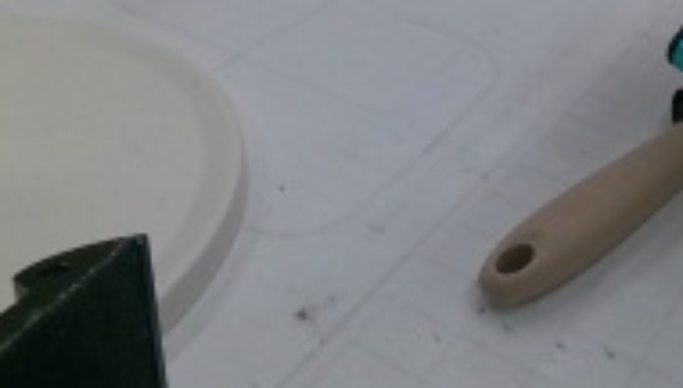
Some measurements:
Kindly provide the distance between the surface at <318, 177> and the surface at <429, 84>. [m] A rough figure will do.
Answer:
~0.07 m
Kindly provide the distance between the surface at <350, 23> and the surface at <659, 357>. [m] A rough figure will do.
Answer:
~0.21 m
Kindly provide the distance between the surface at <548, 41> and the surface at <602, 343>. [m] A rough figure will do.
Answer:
~0.17 m
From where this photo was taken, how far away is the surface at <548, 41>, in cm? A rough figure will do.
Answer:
~35 cm
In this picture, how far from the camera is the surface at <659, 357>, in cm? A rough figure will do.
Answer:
~21 cm
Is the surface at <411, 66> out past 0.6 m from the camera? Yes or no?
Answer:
No
